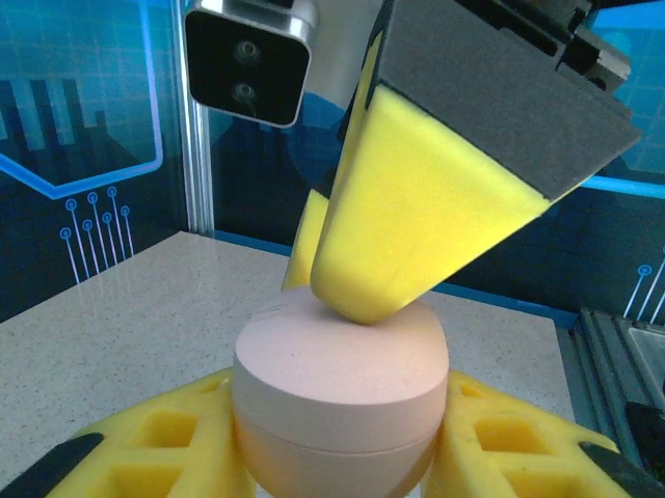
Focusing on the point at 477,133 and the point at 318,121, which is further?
the point at 318,121

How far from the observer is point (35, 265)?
0.556 meters

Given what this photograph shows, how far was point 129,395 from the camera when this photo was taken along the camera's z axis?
0.431 meters

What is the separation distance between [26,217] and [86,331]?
17.3 centimetres

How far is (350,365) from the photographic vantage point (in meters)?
0.064

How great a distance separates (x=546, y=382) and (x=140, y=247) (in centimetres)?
67.7

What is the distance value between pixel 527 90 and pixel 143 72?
0.724 meters

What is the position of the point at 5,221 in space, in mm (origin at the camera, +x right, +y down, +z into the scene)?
(-416, -34, 509)

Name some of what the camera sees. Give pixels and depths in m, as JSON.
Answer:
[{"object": "pink case", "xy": [337, 363], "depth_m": 0.065}]

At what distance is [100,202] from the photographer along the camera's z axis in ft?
2.073

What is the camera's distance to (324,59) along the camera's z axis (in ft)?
0.485

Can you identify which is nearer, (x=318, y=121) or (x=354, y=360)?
(x=354, y=360)

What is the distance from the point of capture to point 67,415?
0.403m

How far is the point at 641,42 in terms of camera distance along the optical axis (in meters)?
0.506

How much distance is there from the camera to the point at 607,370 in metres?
0.513

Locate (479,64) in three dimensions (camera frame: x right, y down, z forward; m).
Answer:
(0.027, -0.033, 0.072)

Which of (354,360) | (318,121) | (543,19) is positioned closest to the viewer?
(354,360)

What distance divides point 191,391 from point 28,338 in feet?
1.845
